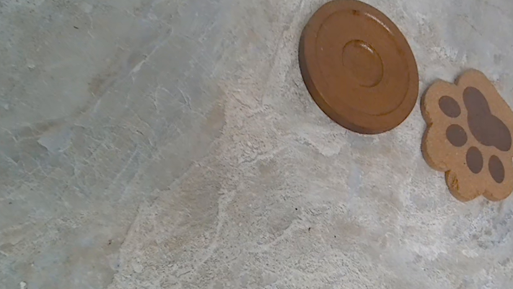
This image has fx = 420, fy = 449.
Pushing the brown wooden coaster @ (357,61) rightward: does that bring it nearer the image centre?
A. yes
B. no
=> B
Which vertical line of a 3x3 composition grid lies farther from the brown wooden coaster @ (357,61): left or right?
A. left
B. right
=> A
